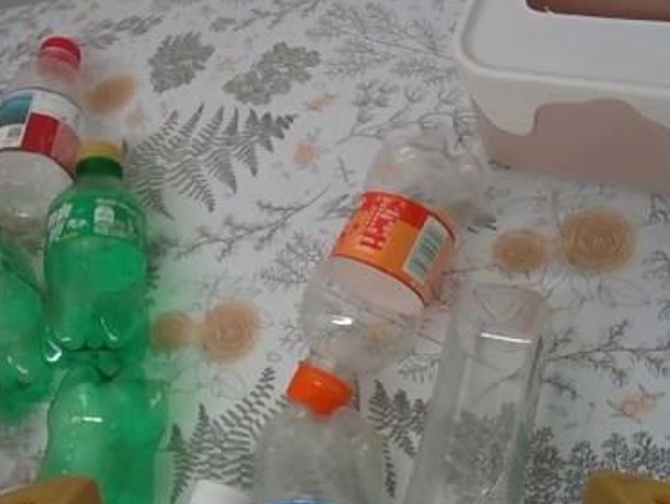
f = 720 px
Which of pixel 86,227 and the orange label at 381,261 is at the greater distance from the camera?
pixel 86,227
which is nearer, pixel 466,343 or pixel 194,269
pixel 466,343
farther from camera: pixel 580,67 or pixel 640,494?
pixel 580,67
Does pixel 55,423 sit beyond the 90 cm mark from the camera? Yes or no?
no
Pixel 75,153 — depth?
49.3 cm
